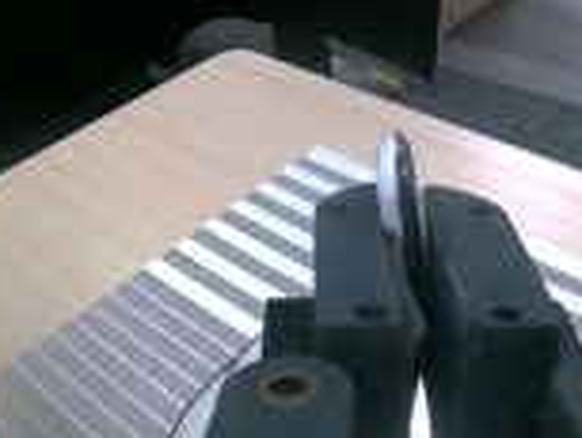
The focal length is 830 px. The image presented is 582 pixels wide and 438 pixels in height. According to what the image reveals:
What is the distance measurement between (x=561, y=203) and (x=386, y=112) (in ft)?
0.50

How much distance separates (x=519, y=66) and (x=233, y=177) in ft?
4.92

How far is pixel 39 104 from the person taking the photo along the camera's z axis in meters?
1.58

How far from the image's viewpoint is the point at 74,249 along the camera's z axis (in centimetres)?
50.6

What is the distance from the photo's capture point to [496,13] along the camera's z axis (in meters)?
2.11

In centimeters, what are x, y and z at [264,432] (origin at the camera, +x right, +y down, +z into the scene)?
(-0.2, 1.7, 6.5)

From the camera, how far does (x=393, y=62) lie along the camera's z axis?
5.378 ft

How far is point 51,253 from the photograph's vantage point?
1.662 feet

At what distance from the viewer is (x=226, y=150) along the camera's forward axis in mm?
571

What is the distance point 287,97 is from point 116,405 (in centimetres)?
29.0

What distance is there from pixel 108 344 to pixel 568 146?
4.473ft

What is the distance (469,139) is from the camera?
0.54 metres

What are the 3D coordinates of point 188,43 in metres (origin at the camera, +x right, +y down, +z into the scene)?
(-0.222, -0.384, 1.816)

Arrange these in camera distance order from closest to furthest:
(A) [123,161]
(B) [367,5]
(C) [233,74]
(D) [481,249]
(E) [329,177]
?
(D) [481,249]
(E) [329,177]
(A) [123,161]
(C) [233,74]
(B) [367,5]

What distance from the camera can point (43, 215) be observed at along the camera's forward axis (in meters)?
0.54

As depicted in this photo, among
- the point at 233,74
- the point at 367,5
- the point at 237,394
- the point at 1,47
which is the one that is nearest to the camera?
the point at 237,394

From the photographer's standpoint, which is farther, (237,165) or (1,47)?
(1,47)

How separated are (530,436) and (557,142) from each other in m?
1.65

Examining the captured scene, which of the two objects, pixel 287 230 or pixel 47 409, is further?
pixel 287 230

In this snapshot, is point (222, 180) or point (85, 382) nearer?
point (85, 382)

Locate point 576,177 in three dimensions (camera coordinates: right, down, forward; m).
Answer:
(0.175, -0.026, 0.498)

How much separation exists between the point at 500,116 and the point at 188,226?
134.3cm

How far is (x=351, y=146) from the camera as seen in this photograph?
1.821ft
